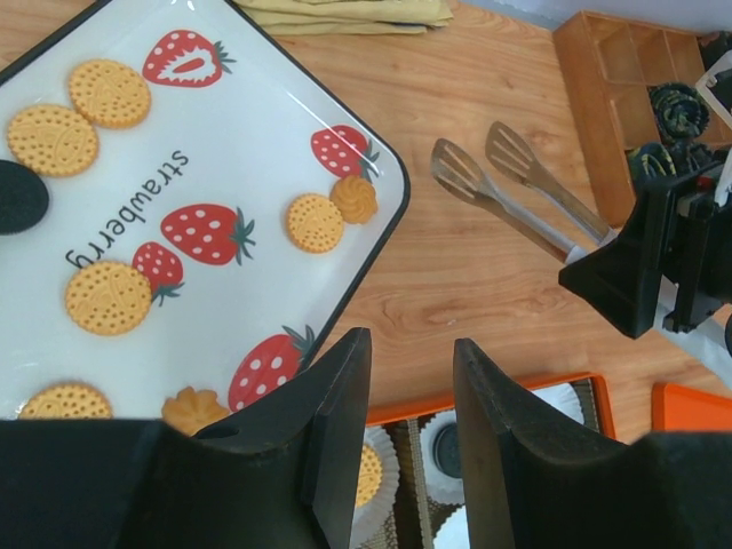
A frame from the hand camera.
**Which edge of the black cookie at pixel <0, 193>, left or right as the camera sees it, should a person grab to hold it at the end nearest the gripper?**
right

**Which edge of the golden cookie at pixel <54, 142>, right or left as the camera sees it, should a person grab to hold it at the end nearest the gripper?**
right

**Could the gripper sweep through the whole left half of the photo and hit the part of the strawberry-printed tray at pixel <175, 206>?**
yes

